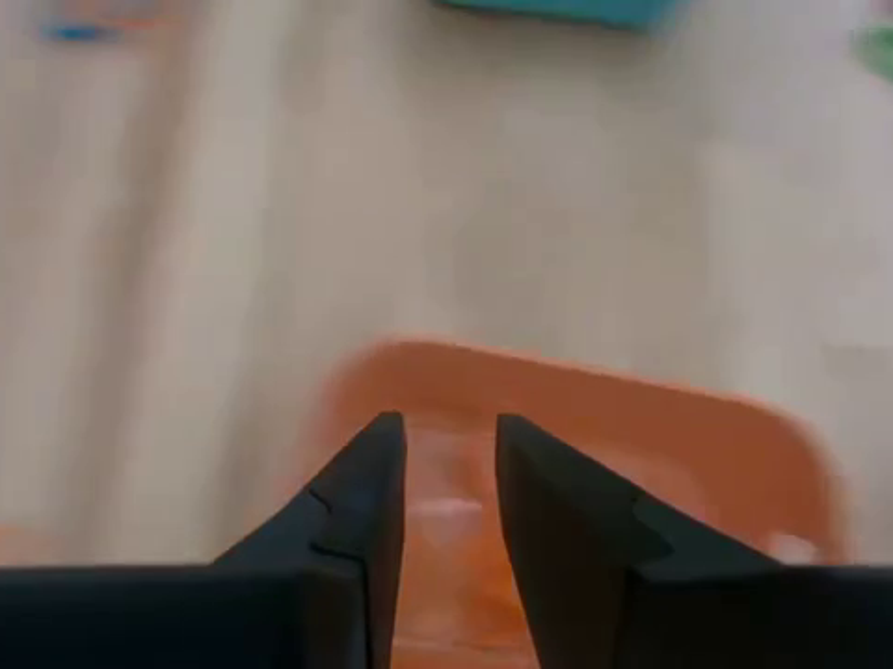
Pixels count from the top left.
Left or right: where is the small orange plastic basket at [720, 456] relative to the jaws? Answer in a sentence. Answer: Relative to the end effector, the small orange plastic basket falls on the right.
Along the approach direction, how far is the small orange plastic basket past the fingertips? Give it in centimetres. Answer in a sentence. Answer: The along-axis distance from the fingertips to the small orange plastic basket works out to 7.8 centimetres.
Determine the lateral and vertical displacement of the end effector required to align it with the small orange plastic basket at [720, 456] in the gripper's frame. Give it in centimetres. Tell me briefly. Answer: The gripper should go 9.8 centimetres right and 5.1 centimetres down.
